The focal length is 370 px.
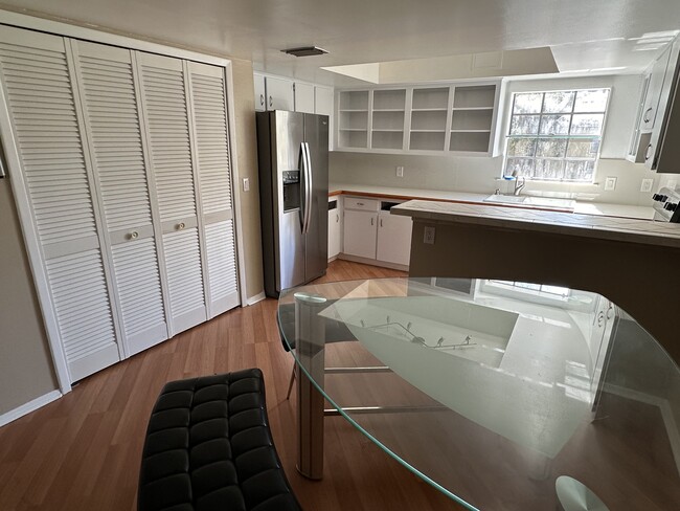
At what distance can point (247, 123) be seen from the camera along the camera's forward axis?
323 cm

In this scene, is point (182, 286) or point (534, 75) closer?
point (182, 286)

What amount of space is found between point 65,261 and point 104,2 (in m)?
1.39

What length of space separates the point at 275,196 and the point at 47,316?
6.19 ft

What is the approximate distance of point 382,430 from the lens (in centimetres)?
110

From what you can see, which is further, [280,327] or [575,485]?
[280,327]

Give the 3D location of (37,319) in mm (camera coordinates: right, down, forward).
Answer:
(-1712, 364, 2107)

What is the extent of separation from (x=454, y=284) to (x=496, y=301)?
260mm

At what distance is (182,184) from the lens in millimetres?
2771

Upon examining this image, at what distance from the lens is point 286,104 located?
3.83 m

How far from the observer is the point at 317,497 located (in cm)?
163

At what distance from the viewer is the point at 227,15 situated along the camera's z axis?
6.08ft

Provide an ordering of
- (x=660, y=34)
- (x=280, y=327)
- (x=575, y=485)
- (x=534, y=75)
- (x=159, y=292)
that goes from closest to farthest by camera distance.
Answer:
(x=575, y=485)
(x=280, y=327)
(x=660, y=34)
(x=159, y=292)
(x=534, y=75)

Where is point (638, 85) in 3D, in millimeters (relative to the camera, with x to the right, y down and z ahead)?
(2779, -1581, 3469)

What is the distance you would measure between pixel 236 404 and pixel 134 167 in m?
1.79

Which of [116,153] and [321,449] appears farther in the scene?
[116,153]

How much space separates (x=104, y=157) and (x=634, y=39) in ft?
10.7

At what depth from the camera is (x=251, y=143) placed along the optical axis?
330 cm

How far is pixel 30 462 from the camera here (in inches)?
71.8

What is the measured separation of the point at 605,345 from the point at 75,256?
278 centimetres

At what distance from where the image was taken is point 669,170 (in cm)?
203

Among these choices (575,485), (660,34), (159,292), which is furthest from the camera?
(159,292)

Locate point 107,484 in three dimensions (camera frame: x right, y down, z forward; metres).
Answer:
(-1.07, 1.05, 1.71)
